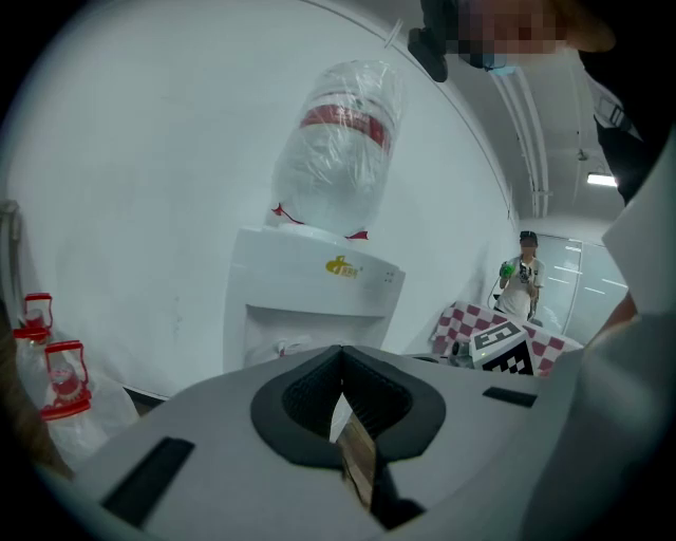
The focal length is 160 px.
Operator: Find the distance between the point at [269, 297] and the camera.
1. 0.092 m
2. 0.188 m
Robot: 2. 0.188 m
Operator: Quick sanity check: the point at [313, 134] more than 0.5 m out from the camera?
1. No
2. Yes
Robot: 1. No
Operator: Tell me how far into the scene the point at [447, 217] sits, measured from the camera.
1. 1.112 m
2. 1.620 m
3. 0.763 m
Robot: 3. 0.763 m
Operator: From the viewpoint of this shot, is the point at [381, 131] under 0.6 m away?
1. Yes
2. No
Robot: 1. Yes
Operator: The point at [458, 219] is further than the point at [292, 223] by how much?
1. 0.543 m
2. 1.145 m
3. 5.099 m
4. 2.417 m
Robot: 1. 0.543 m
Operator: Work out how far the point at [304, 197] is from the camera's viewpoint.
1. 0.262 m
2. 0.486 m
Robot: 1. 0.262 m
